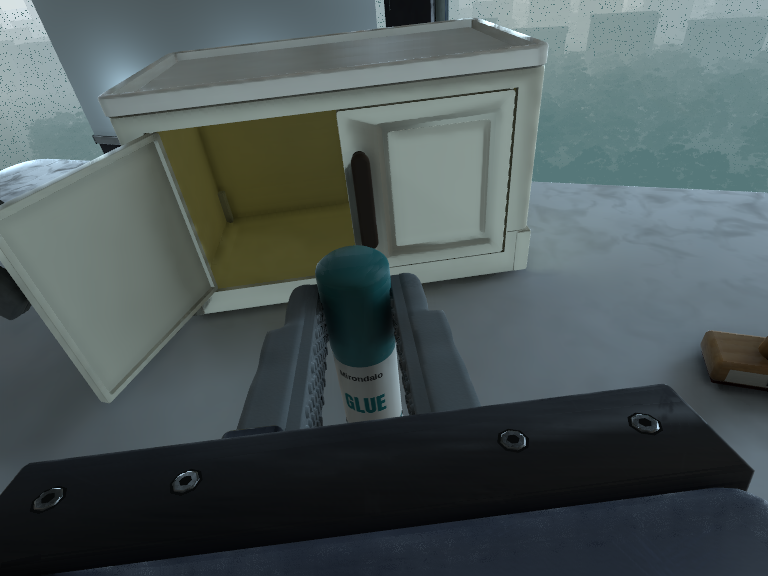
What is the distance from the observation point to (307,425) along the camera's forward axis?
10.1 centimetres

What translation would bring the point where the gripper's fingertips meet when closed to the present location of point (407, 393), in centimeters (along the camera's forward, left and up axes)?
(-5.1, -1.5, -2.1)

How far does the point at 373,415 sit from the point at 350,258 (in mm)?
67

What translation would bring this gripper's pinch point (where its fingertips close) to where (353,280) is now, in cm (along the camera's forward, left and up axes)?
(-2.3, 0.0, 0.8)

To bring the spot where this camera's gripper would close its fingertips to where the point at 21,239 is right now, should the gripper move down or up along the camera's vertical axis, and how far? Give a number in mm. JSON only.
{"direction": "up", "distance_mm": 27}

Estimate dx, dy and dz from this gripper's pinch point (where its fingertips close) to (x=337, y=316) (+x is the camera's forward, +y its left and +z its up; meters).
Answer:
(-0.015, 0.006, -0.004)

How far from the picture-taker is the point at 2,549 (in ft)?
0.200

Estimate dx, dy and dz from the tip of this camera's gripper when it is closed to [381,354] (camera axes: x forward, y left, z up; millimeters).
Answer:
(-3, -9, -18)

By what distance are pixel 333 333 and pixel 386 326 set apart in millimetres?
19

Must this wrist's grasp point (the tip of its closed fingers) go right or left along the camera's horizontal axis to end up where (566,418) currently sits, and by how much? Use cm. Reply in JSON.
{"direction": "right", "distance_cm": 3.9}

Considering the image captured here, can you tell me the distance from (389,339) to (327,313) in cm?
2.5

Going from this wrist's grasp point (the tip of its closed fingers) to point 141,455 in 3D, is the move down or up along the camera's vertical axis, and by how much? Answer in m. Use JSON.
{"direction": "down", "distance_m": 0.022}

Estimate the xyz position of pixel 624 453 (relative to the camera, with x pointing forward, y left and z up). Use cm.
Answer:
(6.5, -3.5, -2.4)

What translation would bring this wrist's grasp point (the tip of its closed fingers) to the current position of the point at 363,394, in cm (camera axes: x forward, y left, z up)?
(0.7, -0.2, -3.5)

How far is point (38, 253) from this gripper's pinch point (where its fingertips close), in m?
0.155

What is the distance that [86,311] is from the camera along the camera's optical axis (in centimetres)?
23.1

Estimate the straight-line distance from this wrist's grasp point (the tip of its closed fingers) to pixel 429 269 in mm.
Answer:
180

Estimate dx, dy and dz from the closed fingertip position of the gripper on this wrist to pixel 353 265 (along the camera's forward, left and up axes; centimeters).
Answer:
(-1.7, 0.0, 1.3)

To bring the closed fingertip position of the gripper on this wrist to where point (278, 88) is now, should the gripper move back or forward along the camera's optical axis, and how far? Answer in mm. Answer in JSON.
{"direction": "forward", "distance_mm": 87}

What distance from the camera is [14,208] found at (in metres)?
0.191
